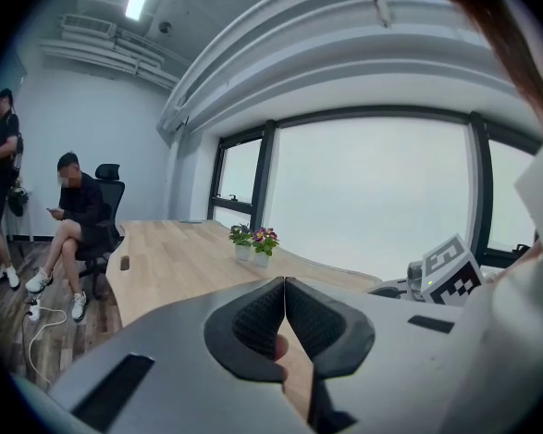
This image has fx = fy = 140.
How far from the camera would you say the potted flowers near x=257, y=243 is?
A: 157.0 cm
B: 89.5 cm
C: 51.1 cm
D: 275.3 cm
C: 51.1 cm

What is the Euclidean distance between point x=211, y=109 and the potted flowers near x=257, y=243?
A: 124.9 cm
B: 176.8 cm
B: 176.8 cm

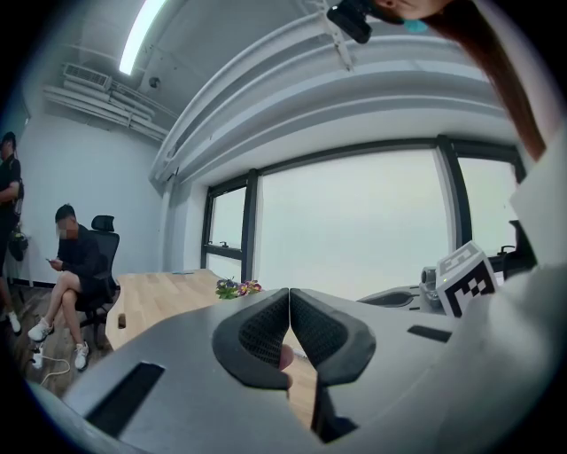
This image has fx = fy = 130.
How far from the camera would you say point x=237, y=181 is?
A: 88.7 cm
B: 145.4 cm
B: 145.4 cm

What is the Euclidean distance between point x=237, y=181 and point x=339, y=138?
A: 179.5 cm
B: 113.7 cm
B: 113.7 cm

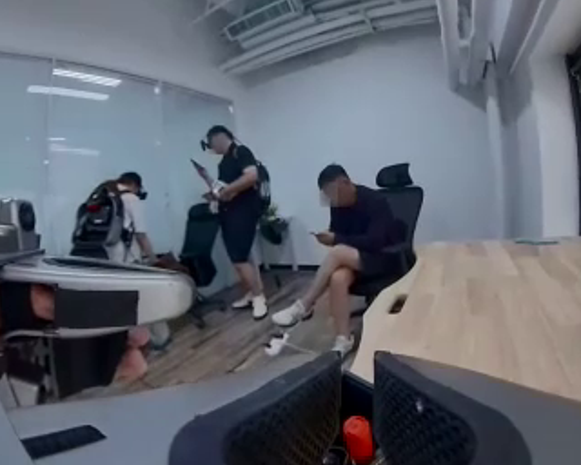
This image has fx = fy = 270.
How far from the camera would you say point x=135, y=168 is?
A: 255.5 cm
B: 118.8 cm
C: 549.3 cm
A: 255.5 cm

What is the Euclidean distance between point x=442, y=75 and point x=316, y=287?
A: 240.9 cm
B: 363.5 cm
A: 240.9 cm

